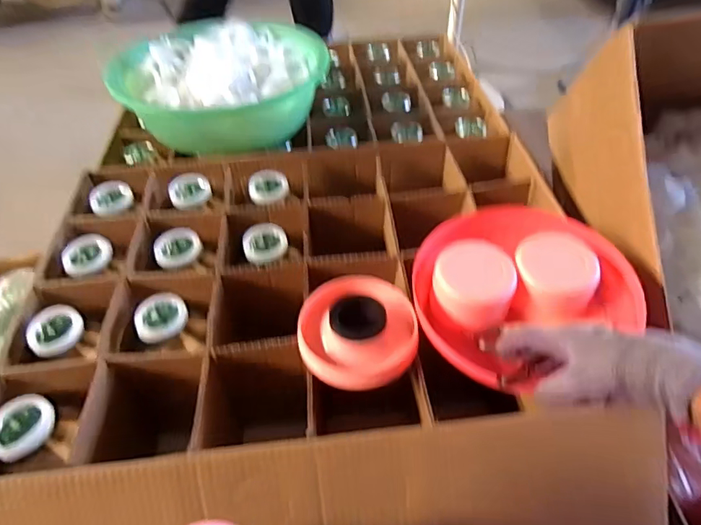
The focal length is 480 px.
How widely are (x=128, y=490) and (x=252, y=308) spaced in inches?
9.32

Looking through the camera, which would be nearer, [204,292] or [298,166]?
[204,292]

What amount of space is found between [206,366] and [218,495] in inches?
5.00

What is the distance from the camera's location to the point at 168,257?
63.4cm

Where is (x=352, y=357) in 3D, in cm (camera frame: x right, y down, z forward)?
(0.2, 9.7, 49.5)

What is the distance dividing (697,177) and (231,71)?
2.377 ft

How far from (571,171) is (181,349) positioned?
599 millimetres

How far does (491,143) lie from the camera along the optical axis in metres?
0.792

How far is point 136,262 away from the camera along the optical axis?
63.5cm

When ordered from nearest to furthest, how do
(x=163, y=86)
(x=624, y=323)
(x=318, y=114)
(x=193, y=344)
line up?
(x=624, y=323)
(x=193, y=344)
(x=163, y=86)
(x=318, y=114)

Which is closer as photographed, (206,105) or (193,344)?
(193,344)

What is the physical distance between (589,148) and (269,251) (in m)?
0.456

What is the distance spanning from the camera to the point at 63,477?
0.425 m

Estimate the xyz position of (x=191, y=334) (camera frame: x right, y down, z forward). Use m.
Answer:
(-0.192, 0.088, 0.585)

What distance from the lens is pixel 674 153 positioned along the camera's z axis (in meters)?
0.711

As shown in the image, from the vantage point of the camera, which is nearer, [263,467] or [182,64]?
[263,467]

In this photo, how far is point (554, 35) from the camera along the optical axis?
2289mm

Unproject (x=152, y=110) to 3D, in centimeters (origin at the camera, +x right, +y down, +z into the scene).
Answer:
(-29.8, -22.9, 72.8)

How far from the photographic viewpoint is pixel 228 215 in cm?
66.7

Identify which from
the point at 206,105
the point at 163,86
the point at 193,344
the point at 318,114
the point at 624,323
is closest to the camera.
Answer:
the point at 624,323

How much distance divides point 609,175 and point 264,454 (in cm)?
52.6

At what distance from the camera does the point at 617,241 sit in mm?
593

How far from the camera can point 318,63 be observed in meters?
0.830
